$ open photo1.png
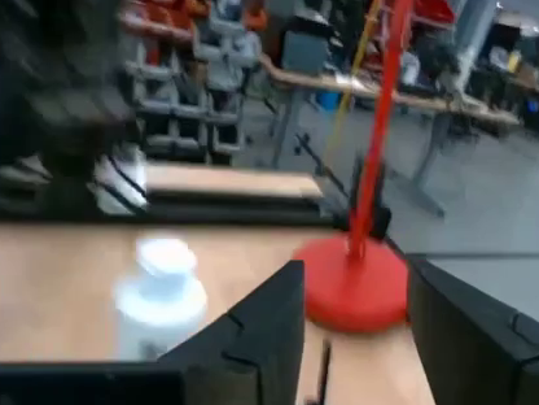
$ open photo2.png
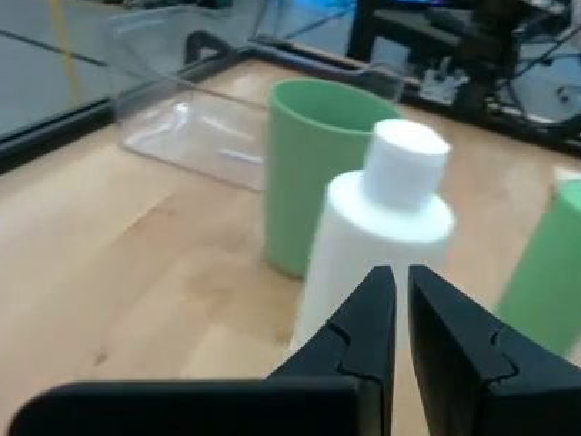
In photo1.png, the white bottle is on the left.
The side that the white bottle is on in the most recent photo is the right.
